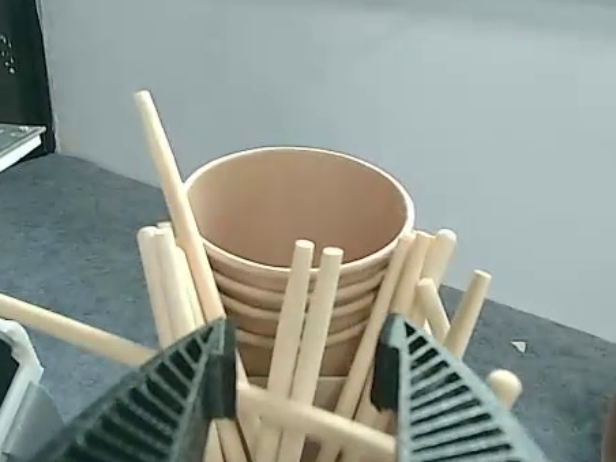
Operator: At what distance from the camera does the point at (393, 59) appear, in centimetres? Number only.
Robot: 54.0
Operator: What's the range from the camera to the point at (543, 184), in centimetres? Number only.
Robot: 51.8
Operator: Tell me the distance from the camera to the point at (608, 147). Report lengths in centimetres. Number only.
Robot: 48.2
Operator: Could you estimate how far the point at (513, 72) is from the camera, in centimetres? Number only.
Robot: 49.4
